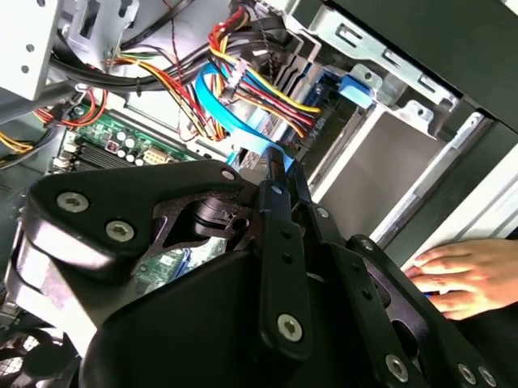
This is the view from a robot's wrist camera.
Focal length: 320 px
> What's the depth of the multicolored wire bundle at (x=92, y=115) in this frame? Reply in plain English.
Around 28.4 cm.
